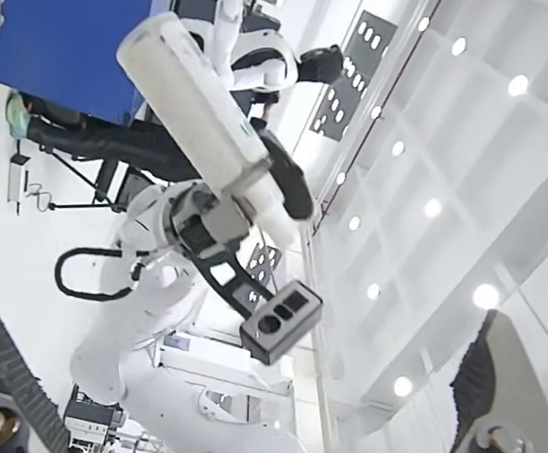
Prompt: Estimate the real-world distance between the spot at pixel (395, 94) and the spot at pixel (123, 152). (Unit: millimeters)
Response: 8561 mm.

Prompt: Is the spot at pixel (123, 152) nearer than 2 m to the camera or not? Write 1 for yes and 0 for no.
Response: 0

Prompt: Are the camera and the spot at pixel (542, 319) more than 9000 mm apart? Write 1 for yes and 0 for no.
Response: 0

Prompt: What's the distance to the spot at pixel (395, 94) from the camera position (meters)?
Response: 10.216 m.

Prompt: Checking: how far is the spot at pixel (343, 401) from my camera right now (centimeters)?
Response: 800.5 cm.

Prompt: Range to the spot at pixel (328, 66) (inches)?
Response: 96.7 in.

